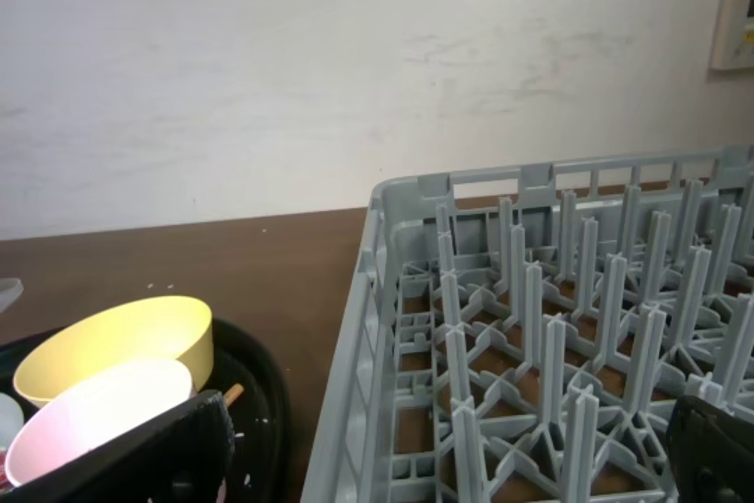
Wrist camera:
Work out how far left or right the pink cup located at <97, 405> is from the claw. left by 18.8 cm
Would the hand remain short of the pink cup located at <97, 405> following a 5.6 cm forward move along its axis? yes
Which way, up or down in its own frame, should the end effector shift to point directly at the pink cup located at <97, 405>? down
